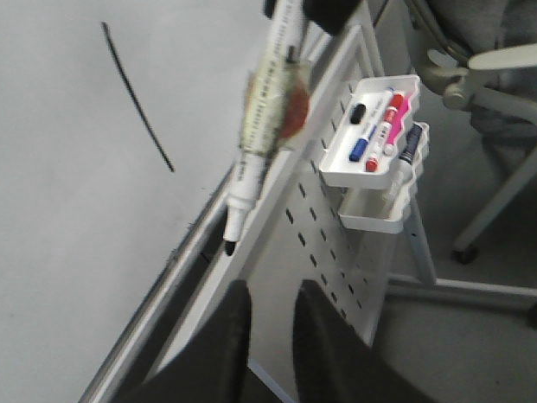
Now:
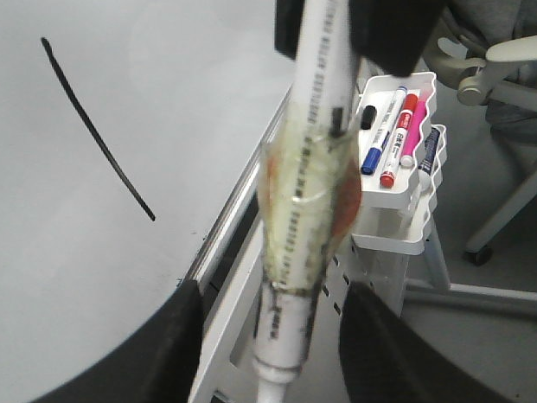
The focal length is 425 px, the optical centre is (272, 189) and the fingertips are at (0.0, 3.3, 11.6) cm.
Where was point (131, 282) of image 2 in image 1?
[154, 218]
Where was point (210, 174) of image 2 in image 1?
[218, 142]
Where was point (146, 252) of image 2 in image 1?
[166, 197]
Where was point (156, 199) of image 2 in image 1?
[175, 156]
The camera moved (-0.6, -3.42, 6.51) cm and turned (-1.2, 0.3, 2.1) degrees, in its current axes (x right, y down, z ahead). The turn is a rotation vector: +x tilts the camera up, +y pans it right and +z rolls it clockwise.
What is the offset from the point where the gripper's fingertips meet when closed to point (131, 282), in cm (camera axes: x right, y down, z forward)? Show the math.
Same point in image 1: (154, 218)
Lens distortion: small
With the camera's turn undone = (154, 218) rotated by (1.2, -0.3, -2.1) degrees = (153, 213)
Disparity in y = 213 - 282 = -69 px
Pixels from centre = 213 - 189 = 24 px
Depth = (focal length × move down - pixels from centre × move ahead) / disparity = (425 × (-3.42) - 24 × 6.51) / (-69) = (-1453.5 - 156.24) / (-69) = -1609.74 / (-69) = 23.3 cm
Right of the camera = (x - centre x) × depth / focal length = (131 - 272) × 23.3 / 425 = -7.7 cm
Down from the camera = (y - centre y) × depth / focal length = (282 - 189) × 23.3 / 425 = 5.1 cm
From the fingertips = (right, down, depth) - fingertips = (-7.7, 5.1, 23.3) - (0.0, 3.3, 11.6) = (-7.7, 1.8, 11.7) cm
Between the fingers? no
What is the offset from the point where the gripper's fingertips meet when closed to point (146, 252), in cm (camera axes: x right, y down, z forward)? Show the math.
Same point in image 1: (166, 197)
Lens distortion: small
With the camera's turn undone = (166, 197) rotated by (1.2, -0.3, -2.1) degrees = (164, 192)
Disparity in y = 192 - 252 = -60 px
Pixels from centre = 192 - 189 = 3 px
Depth = (focal length × move down - pixels from centre × move ahead) / disparity = (425 × (-3.42) - 3 × 6.51) / (-60) = (-1453.5 - 19.53) / (-60) = -1473.03 / (-60) = 24.6 cm
Right of the camera = (x - centre x) × depth / focal length = (146 - 272) × 24.6 / 425 = -7.3 cm
Down from the camera = (y - centre y) × depth / focal length = (252 - 189) × 24.6 / 425 = 3.6 cm
From the fingertips = (right, down, depth) - fingertips = (-7.3, 3.6, 24.6) - (0.0, 3.3, 11.6) = (-7.3, 0.3, 13.0) cm
Between the fingers? no
